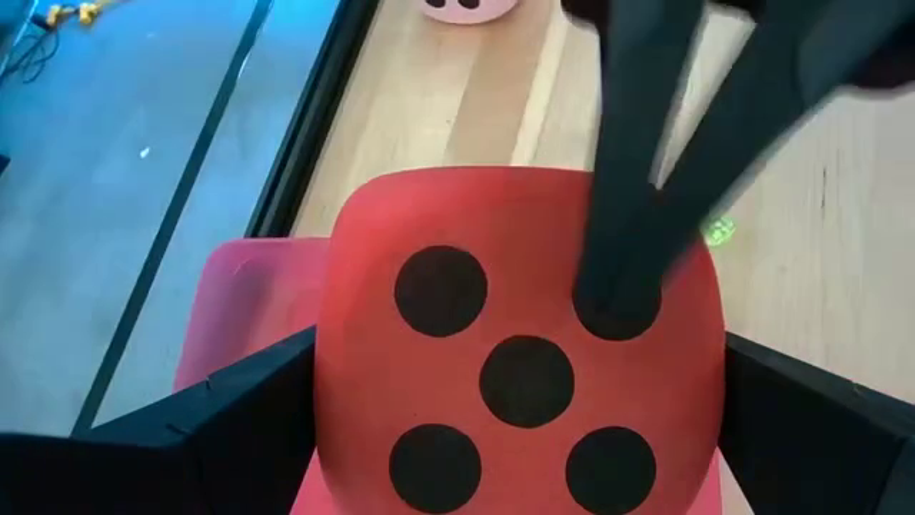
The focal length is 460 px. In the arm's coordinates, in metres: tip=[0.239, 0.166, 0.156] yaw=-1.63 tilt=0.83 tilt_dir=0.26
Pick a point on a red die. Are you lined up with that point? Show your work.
Red die: at (522, 374)
Spot straight below the gripper: (504, 342)
Offset right in the picture ≈ 0.008 m
Offset up in the picture ≈ -0.012 m
Picture right, in the arm's axes = (cos(yaw), sin(yaw)) = (cos(-1.63), sin(-1.63)) = (-0.059, -0.998)
Picture up, in the arm's axes = (-sin(yaw), cos(yaw)) = (0.998, -0.059)
Move = offset right × picture right + offset up × picture up = 0.008 × (-0.059, -0.998) + (-0.012) × (0.998, -0.059) = (-0.012, -0.007) m
Goal = tip + move = (0.239, 0.166) + (-0.012, -0.007) = (0.227, 0.159) m
Distance to move = √((-0.012)² + (-0.007)²) = 0.014 m
Lined up (within 0.02 m)? 0.014 < 0.02, so yes
